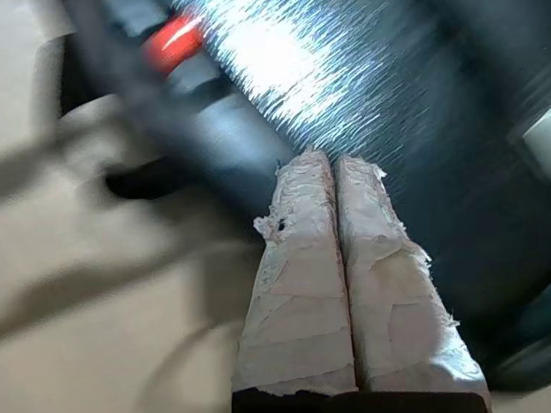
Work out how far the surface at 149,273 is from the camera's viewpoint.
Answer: 32.4 centimeters
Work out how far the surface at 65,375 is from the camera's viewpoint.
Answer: 32.3 centimeters
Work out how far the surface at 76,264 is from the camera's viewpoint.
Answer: 31.9 centimeters
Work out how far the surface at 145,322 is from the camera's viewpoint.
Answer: 32.6 centimeters
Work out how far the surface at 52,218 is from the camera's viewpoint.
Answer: 31.7 centimeters
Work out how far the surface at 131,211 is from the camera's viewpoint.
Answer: 32.1 centimeters
